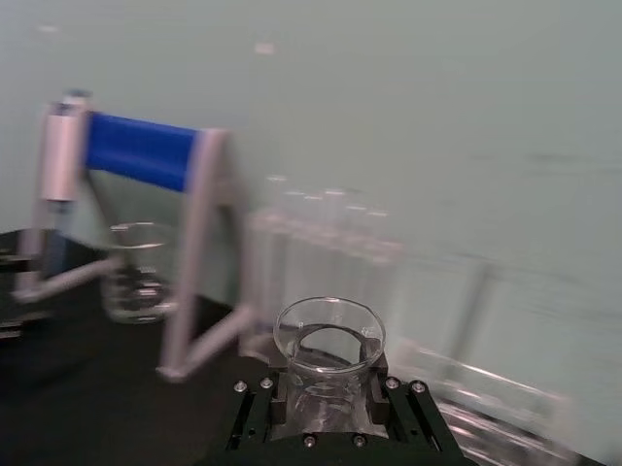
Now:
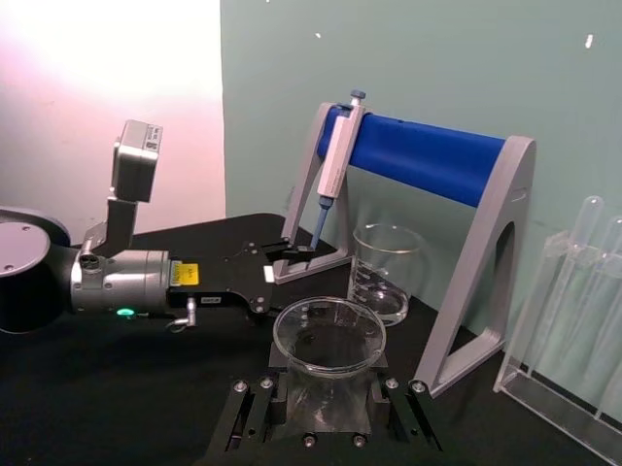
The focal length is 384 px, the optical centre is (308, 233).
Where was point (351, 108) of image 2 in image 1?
[71, 106]
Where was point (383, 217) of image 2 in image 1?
[146, 217]
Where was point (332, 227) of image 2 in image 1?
[97, 235]
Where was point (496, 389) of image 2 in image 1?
[241, 354]
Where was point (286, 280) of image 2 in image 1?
[39, 297]
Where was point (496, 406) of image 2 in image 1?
[242, 368]
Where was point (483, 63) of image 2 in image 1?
[195, 65]
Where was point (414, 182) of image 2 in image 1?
[139, 177]
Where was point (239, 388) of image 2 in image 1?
on the gripper
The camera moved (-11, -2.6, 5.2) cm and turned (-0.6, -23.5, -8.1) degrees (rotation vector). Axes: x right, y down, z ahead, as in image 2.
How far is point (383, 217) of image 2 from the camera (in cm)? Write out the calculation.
Match in image 1: (146, 217)
Lens distortion: small
Without the rotation = (146, 217) rotated by (0.6, 23.5, 8.1) degrees = (315, 204)
Shift in x = 315 − 383 = -68 px
Pixels from centre = 315 − 308 = 7 px
Depth = (focal length × move right − pixels from centre × move ahead) / shift = (384 × (-11) − 7 × 5.2) / (-68) = (-4224 − 36.4) / (-68) = -4260.4 / (-68) = 62.7 cm
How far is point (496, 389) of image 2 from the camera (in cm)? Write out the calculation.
Match in image 1: (241, 354)
Lens distortion: small
Without the rotation = (241, 354) rotated by (0.6, 23.5, 8.1) degrees = (384, 351)
Shift in x = 384 − 496 = -112 px
Pixels from centre = 384 − 308 = 76 px
Depth = (focal length × move right − pixels from centre × move ahead) / shift = (384 × (-11) − 76 × 5.2) / (-112) = (-4224 − 395.2) / (-112) = -4619.2 / (-112) = 41.2 cm
